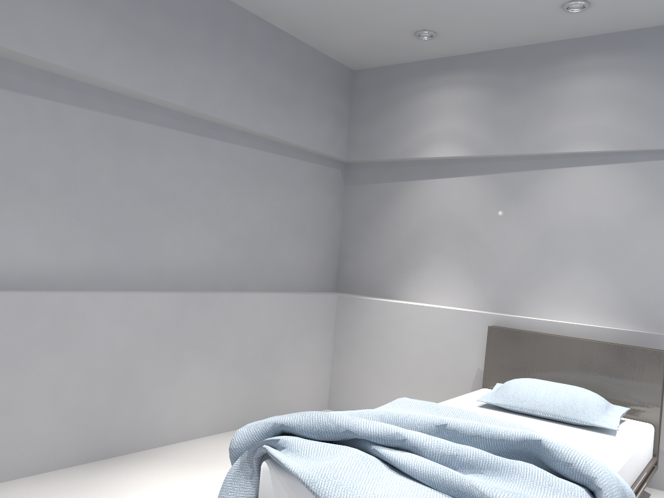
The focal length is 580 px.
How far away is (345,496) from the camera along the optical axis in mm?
1794

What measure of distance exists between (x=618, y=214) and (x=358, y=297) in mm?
1881

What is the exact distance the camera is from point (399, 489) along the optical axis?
1866 mm

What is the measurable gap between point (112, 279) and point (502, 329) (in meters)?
2.43

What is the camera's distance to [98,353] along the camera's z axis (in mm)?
3046

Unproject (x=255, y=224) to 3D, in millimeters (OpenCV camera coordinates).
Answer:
(-545, -173, 4081)

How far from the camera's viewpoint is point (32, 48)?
2.66 m

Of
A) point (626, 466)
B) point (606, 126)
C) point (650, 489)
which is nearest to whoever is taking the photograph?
point (626, 466)

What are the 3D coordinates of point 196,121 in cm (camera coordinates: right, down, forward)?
(-85, -80, 362)

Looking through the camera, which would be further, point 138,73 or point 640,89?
point 640,89

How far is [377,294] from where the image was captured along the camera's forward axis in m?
4.63

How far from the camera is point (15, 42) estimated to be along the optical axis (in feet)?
8.52

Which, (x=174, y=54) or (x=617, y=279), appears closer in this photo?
(x=174, y=54)

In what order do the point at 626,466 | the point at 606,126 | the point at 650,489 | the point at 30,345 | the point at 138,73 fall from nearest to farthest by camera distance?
the point at 626,466, the point at 30,345, the point at 138,73, the point at 650,489, the point at 606,126

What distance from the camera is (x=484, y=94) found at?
409cm

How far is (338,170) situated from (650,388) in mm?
2756

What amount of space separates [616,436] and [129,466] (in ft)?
8.21

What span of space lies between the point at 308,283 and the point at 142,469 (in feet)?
6.48

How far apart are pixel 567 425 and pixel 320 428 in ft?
4.95

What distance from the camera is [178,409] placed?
136 inches

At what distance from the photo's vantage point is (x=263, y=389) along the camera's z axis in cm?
397

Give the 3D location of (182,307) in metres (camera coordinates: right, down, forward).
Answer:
(-0.89, 0.35, 3.43)
